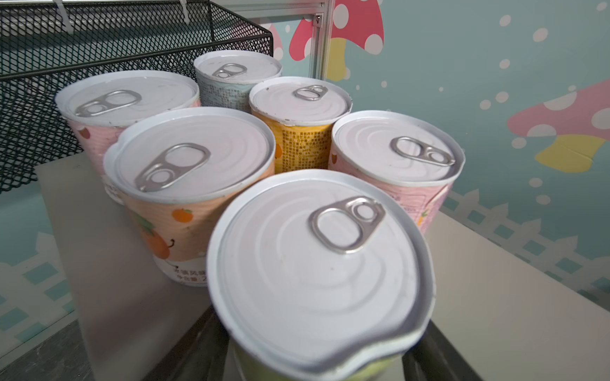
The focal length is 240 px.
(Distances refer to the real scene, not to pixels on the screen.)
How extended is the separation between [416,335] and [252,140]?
0.106m

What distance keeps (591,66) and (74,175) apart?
0.655 metres

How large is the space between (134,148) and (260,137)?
0.192 feet

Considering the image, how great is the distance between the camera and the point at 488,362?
113 mm

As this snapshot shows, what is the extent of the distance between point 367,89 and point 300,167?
0.519 meters

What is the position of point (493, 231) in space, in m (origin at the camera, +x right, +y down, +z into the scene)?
(0.452, 0.092, 0.547)

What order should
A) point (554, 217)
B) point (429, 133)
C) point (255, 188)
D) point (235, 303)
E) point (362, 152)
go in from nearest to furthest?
point (235, 303) → point (255, 188) → point (362, 152) → point (429, 133) → point (554, 217)

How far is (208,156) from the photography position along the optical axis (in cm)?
11.2

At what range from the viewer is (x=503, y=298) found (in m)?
0.137

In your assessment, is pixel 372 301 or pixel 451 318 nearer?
pixel 372 301

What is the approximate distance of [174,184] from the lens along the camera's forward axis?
0.099 metres

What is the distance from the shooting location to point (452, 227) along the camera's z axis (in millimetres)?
174

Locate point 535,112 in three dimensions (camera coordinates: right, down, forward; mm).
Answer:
(416, -131, 403)

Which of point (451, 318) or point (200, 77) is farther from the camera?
point (200, 77)

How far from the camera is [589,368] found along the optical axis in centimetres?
11.4

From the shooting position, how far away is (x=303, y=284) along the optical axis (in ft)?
0.234

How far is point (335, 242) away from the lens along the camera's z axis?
0.270 feet

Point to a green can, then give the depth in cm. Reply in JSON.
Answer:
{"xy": [318, 290], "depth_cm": 7.0}
